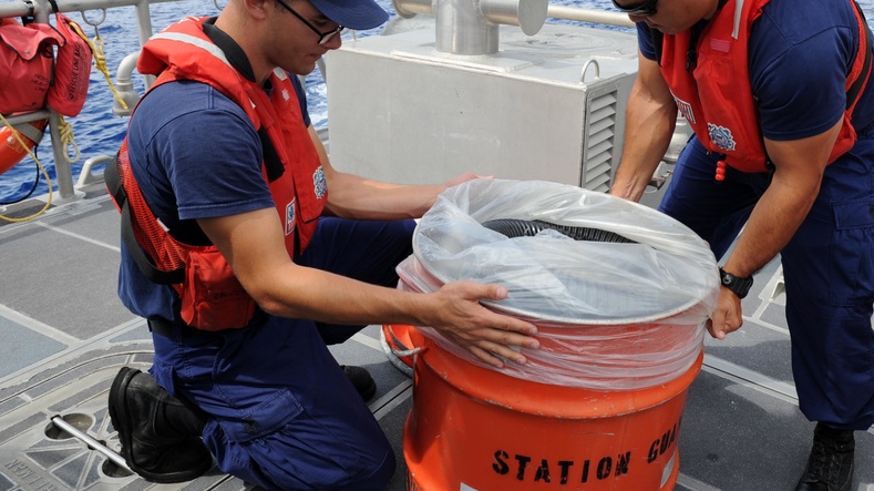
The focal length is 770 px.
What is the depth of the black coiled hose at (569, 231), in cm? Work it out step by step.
Endpoints: (485, 227), (617, 233)
Physical size ≈ 33.3 cm
Size in pixels = sqrt((617 - 485)^2 + (233 - 227)^2) = 132 px
Distance = focal length * physical size / size in pixels = 770 * 33.3 / 132 = 194.2 cm
